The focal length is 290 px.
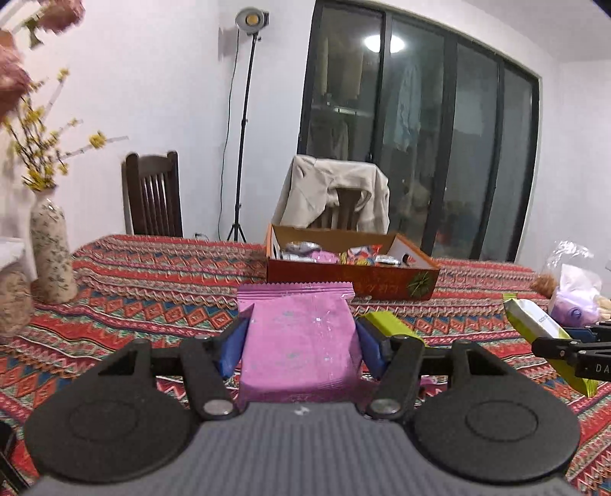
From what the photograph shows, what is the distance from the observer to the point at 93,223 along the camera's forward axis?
0.607 metres

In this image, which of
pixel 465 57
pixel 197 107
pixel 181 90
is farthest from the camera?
pixel 465 57

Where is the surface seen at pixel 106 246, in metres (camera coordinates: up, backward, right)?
(0.021, -0.598, -0.499)

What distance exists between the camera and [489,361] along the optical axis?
0.075 metres

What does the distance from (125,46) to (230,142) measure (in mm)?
1180

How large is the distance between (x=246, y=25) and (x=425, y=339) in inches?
74.72

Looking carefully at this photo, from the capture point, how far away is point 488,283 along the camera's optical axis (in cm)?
63.8

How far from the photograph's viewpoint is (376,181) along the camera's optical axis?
4.398ft

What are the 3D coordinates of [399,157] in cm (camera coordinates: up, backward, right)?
(76.7, -206.2, 74.9)

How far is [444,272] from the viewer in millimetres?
682

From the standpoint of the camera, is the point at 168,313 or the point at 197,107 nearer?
the point at 168,313

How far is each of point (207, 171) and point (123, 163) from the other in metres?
0.896

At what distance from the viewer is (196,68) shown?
3.682 ft

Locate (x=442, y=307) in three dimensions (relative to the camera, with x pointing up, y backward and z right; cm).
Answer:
(-10.3, -50.7, 27.1)

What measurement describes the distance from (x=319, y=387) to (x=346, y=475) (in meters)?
0.064

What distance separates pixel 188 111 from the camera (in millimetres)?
1165

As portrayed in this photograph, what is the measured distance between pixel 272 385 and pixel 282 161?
1.897 metres

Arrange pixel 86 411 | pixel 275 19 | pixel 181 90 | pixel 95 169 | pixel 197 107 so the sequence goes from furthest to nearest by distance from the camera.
pixel 275 19
pixel 197 107
pixel 181 90
pixel 95 169
pixel 86 411

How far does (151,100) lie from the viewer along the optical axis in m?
0.797

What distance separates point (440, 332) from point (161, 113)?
112.6 cm

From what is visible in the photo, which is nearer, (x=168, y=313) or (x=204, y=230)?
(x=168, y=313)

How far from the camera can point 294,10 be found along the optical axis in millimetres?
1506

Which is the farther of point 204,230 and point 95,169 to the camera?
point 204,230
